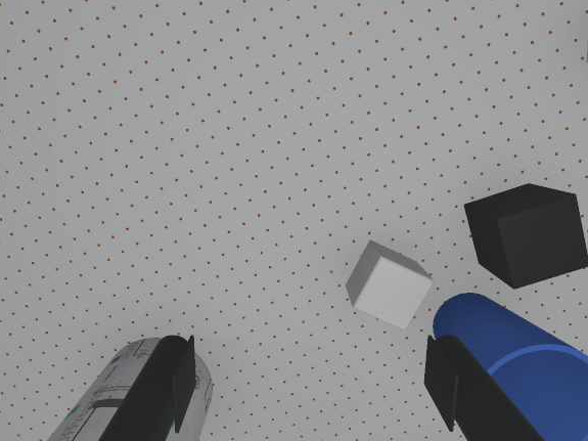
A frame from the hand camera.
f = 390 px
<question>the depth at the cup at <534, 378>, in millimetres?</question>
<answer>Approximately 225 millimetres</answer>
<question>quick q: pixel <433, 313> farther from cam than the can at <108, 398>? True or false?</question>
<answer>True</answer>
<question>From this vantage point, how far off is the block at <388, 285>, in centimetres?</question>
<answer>Approximately 21.9 centimetres</answer>
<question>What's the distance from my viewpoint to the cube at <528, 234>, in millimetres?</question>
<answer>Approximately 205 millimetres</answer>
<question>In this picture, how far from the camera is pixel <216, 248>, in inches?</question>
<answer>Approximately 9.9 inches</answer>
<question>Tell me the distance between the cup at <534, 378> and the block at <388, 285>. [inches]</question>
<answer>Approximately 4.0 inches</answer>
